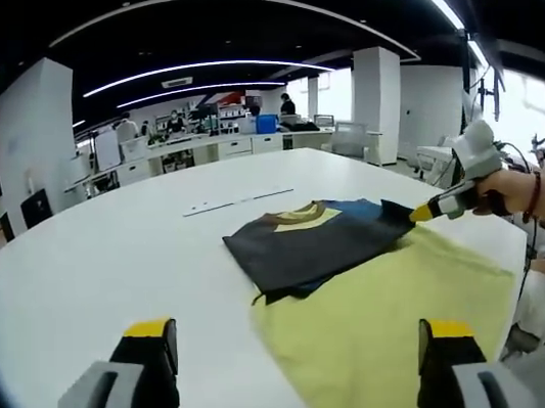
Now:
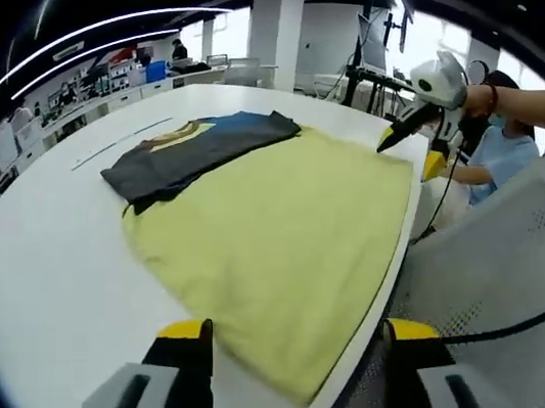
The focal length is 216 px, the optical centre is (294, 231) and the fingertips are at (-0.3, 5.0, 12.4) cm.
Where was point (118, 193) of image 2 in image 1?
[244, 272]
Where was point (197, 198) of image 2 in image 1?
[328, 302]
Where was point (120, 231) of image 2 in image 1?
[250, 321]
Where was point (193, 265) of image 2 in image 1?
[324, 373]
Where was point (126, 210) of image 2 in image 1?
[257, 298]
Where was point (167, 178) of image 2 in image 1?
[298, 274]
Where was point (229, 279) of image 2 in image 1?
[353, 391]
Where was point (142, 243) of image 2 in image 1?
[274, 338]
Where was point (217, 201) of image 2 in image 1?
[348, 312]
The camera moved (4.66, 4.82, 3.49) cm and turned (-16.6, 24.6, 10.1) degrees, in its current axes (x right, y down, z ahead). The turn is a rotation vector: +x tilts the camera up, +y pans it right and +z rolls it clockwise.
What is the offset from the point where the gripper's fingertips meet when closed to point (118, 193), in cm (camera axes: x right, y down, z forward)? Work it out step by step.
Same point in image 1: (244, 272)
Lens distortion: too large to triangulate
Depth ~ 21.0 cm
Right of the camera ~ -23.2 cm
Down from the camera ~ -4.9 cm
From the fingertips = (right, down, depth) - fingertips = (-23.2, -4.9, 21.0) - (-0.3, 5.0, 12.4) = (-22.9, -9.9, 8.6) cm
Between the fingers? no
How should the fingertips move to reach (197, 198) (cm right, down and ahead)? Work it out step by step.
Same point in image 1: (328, 302)
Lens distortion: too large to triangulate
Depth ~ 21.3 cm
Right of the camera ~ -10.4 cm
Down from the camera ~ -3.5 cm
From the fingertips = (right, down, depth) - fingertips = (-10.4, -3.5, 21.3) - (-0.3, 5.0, 12.4) = (-10.1, -8.5, 8.9) cm
Between the fingers? no
